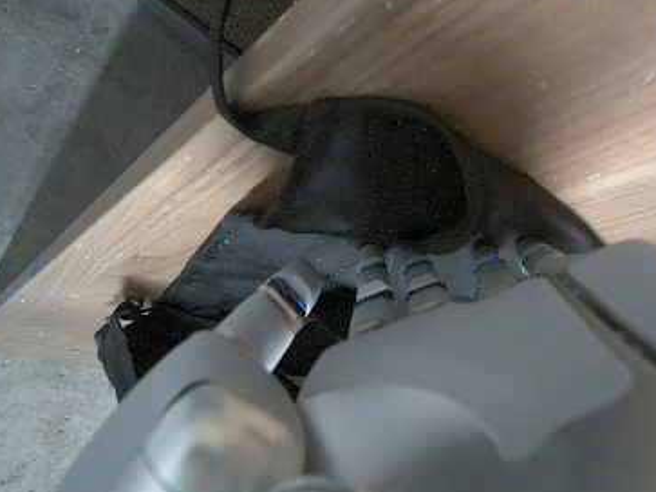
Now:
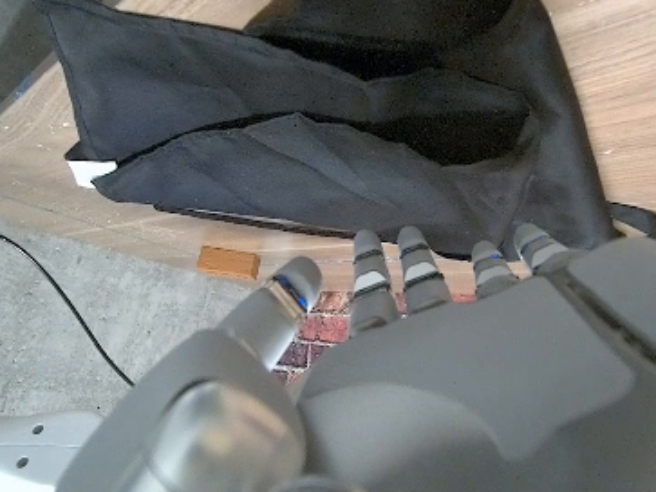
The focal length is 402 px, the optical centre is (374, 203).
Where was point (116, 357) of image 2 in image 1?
hidden
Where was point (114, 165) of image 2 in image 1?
moved
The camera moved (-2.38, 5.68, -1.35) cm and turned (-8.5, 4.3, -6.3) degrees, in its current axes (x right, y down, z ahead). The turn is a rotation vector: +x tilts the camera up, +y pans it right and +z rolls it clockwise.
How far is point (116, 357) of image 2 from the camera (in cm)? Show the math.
Match in image 1: hidden, so can't triangulate
Estimated depth ≈ 95.9 cm
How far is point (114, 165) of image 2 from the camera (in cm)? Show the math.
Match in image 1: it moved, so can't triangulate
Estimated depth ≈ 31.5 cm
